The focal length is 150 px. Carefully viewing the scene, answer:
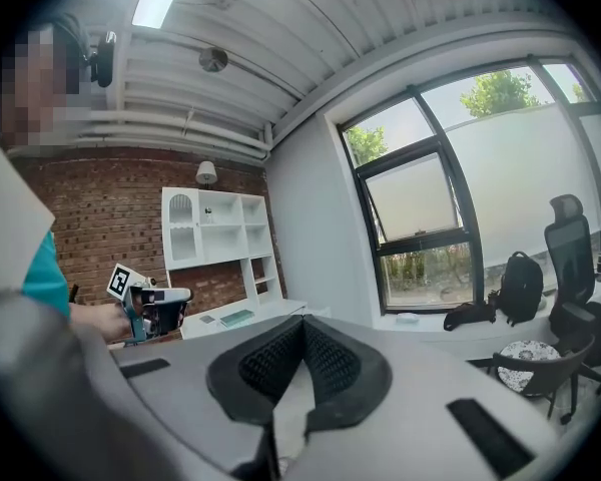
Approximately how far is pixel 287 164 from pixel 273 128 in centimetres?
55.9

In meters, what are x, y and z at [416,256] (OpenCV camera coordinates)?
(1.106, 0.146, 1.241)

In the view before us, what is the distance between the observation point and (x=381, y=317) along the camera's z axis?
135.0 centimetres

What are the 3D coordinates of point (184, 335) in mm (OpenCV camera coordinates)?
(-859, 699, 854)

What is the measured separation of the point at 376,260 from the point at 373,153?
1.13 m

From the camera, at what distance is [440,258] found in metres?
1.09

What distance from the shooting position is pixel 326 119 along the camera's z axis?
4.460 ft

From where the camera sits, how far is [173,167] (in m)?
1.23

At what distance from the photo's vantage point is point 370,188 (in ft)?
5.02

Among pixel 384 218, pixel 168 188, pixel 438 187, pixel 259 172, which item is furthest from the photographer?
pixel 259 172

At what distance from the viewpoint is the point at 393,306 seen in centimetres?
138.2

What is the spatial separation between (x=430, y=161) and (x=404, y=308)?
145.2 cm

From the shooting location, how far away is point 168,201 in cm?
95.4

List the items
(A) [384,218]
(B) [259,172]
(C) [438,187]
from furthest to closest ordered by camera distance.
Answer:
(B) [259,172] → (A) [384,218] → (C) [438,187]

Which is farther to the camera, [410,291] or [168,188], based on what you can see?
[410,291]

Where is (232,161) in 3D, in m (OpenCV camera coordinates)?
(-0.881, -1.027, 1.763)

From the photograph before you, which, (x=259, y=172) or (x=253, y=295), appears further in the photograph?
(x=259, y=172)

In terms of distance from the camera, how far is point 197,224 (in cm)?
110.1

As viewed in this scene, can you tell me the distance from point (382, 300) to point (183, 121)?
2.56 m

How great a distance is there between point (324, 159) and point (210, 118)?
1433 millimetres

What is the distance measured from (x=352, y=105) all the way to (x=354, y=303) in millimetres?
2020

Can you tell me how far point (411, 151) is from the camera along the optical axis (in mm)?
1078
